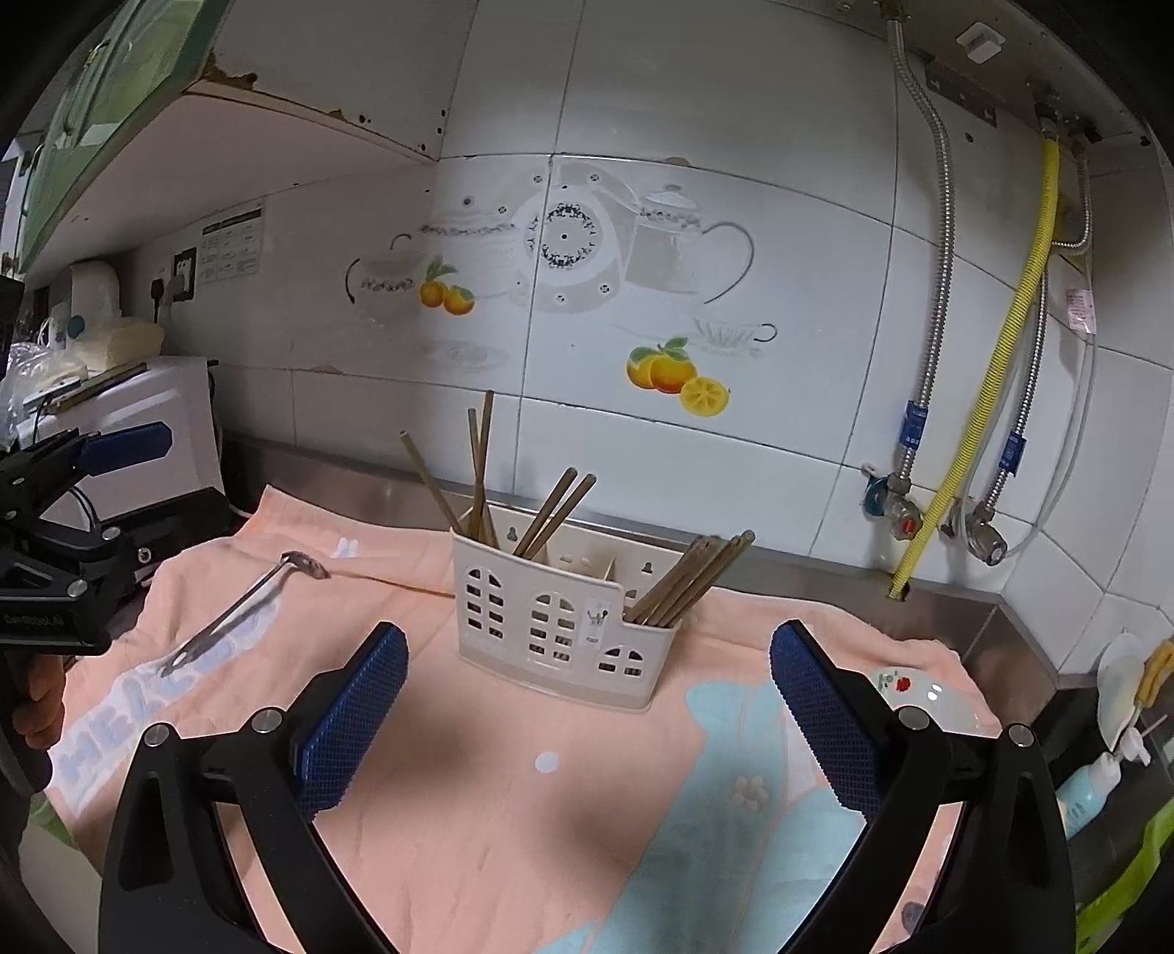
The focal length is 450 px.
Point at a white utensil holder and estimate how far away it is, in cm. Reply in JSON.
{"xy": [544, 624], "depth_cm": 35.3}
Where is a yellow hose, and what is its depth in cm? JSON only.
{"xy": [963, 448], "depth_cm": 33.5}
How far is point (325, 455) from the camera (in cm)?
51.2
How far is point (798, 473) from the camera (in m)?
0.414
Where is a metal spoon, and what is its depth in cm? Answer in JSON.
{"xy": [291, 558], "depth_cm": 43.2}
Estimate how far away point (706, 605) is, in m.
0.451
